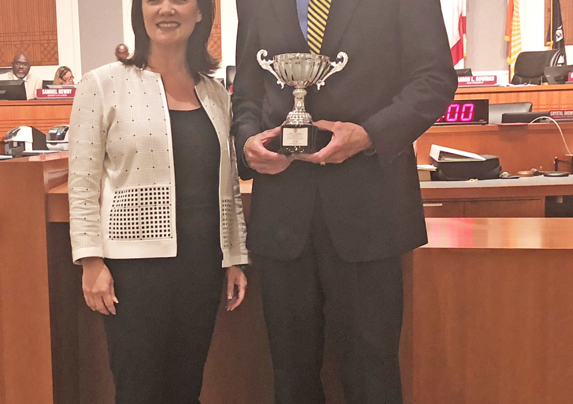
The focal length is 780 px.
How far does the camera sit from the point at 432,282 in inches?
75.8

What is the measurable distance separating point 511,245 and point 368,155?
595mm

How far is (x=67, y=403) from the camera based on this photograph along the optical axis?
6.32 feet

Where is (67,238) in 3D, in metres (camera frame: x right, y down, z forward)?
(-0.55, 0.09, 1.89)

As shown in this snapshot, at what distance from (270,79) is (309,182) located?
230mm

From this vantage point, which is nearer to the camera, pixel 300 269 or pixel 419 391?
pixel 300 269

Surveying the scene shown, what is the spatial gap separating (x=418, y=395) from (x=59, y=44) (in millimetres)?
8004

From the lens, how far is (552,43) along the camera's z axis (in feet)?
27.6

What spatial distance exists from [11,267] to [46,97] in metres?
4.26

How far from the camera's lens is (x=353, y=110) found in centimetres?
151

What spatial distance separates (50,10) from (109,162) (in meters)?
8.06

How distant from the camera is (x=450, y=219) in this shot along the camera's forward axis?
234 cm

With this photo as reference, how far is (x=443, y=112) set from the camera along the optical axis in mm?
1535

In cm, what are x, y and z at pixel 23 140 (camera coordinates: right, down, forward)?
(-171, -40, 491)

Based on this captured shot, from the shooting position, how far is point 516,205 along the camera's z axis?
2968 mm

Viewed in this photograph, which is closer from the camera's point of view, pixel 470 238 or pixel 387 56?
pixel 387 56

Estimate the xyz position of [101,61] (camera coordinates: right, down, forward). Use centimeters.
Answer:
(-220, -167, 904)

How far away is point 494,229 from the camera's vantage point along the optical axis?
2.14m

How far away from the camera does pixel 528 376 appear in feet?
6.35

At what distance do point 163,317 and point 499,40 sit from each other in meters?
7.95
